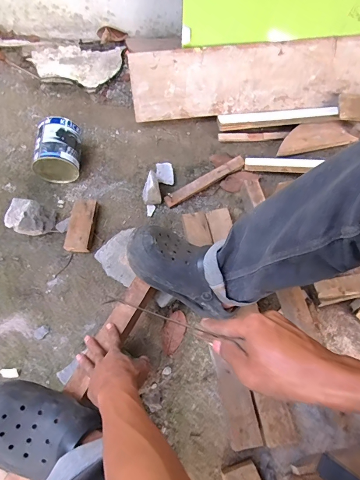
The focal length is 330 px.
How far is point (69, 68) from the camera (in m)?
1.02
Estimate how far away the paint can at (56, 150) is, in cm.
84.8
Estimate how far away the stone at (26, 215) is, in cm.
77.4
